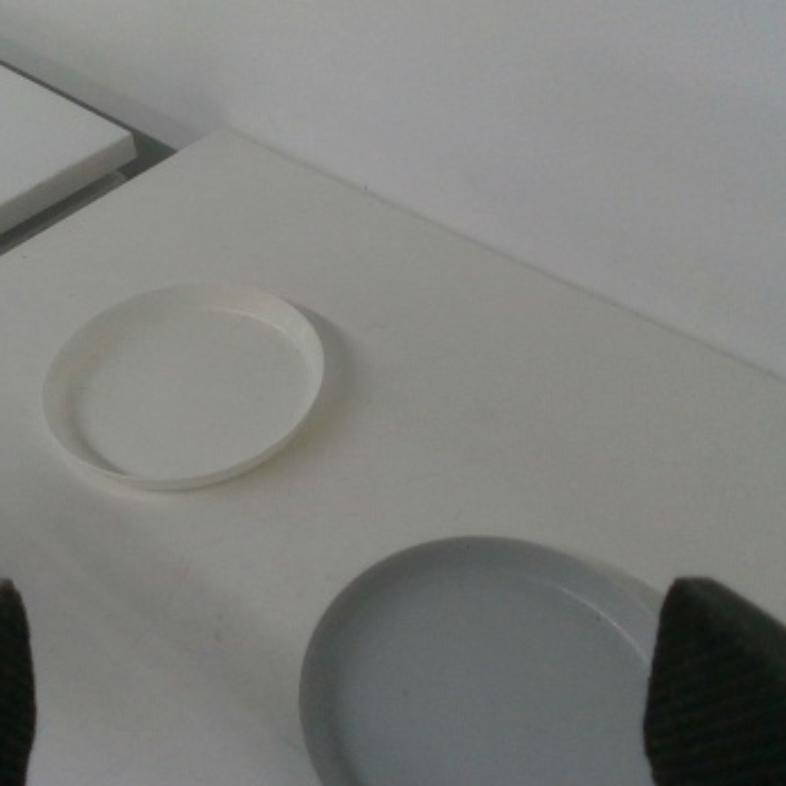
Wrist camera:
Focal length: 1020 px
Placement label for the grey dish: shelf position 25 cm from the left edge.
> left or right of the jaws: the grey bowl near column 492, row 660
right
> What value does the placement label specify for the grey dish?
25 cm
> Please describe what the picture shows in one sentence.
Two shallow, round, raised-rim dishes, one white and one grey, rest on a pale surface beside a plain wall, with dark gripper fingertips visible at the edges.
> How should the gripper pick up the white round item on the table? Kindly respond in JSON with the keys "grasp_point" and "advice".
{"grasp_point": "rim", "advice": "Place one finger on each side of the raised wall, close gently, and lift slowly while keeping it level."}
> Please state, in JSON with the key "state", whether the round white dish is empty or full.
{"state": "empty"}
